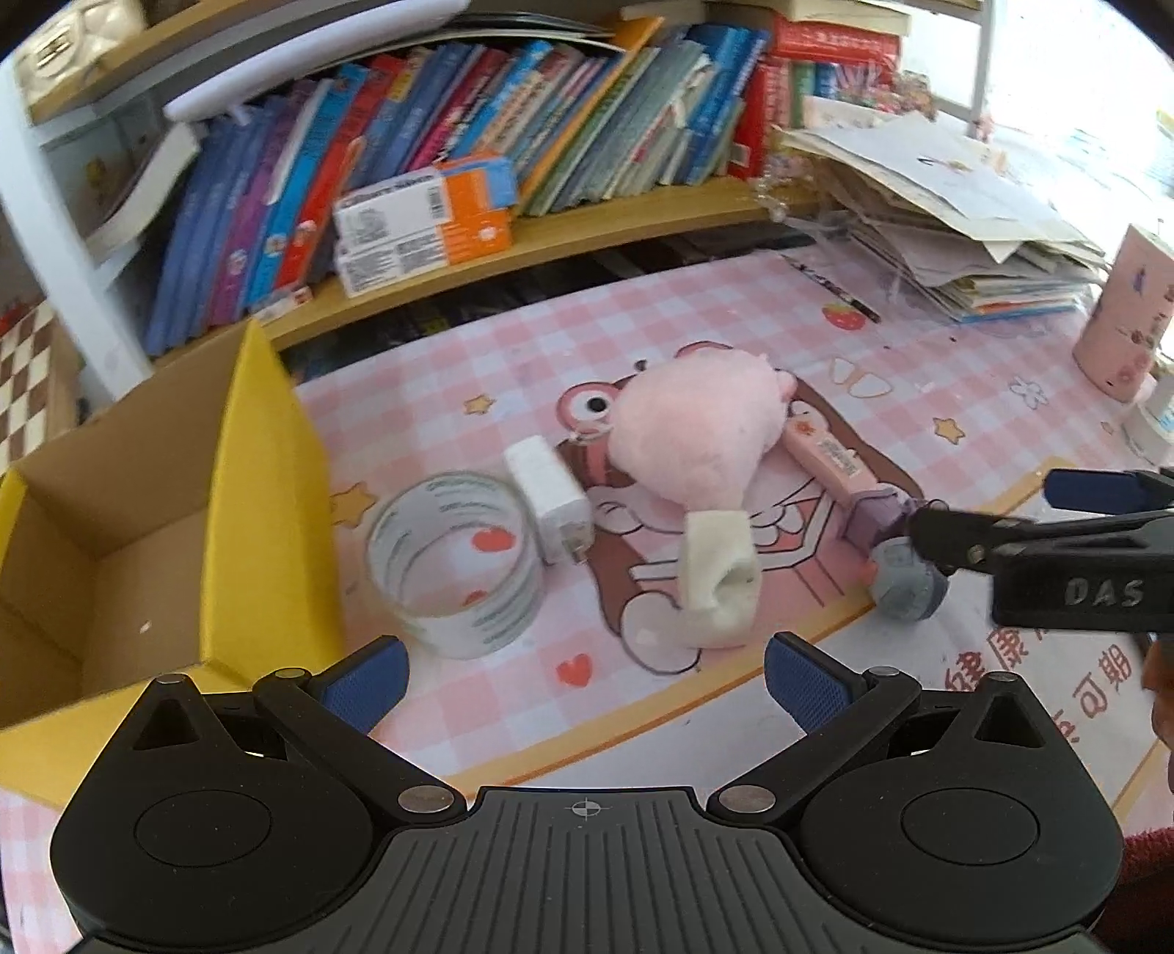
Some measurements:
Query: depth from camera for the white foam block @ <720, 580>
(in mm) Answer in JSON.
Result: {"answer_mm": 230}
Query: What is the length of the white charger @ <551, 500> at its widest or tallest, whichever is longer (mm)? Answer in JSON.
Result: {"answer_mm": 69}
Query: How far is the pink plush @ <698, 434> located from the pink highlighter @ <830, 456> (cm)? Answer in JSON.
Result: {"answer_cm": 10}
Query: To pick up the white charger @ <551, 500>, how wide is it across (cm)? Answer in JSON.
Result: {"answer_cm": 3}
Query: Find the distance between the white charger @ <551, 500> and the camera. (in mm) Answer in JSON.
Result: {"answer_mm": 260}
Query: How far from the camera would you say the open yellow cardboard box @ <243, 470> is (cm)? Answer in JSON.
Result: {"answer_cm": 20}
